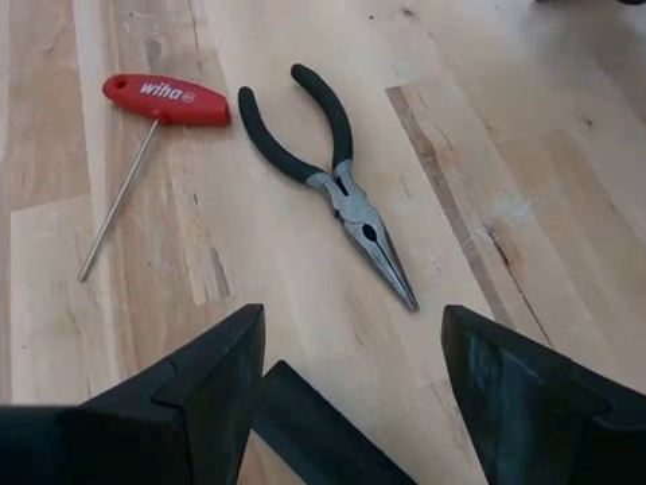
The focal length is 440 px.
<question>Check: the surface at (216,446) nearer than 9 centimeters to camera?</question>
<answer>yes</answer>
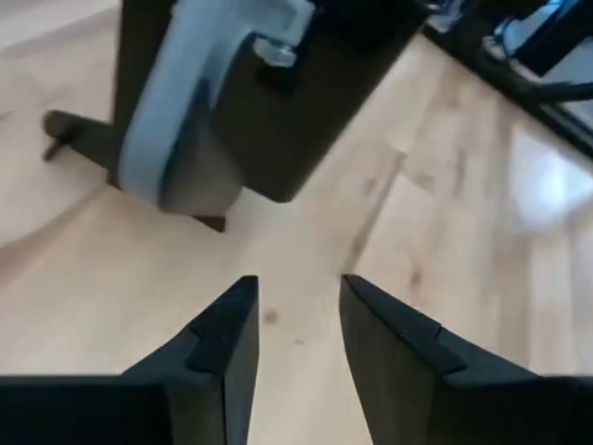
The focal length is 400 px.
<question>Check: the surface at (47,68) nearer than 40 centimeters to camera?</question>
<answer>yes</answer>
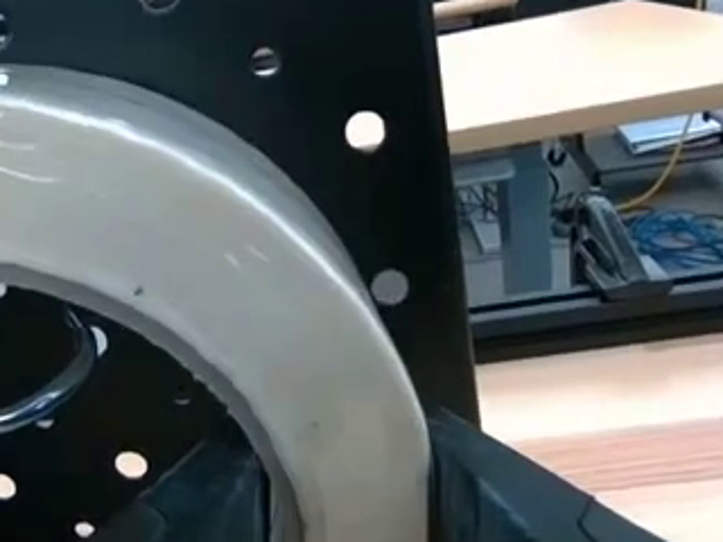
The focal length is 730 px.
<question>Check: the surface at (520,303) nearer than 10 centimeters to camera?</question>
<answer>no</answer>
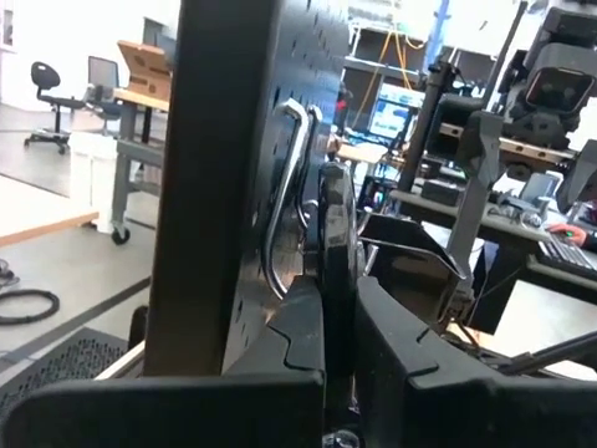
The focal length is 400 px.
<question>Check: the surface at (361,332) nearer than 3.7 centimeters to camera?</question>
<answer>no</answer>
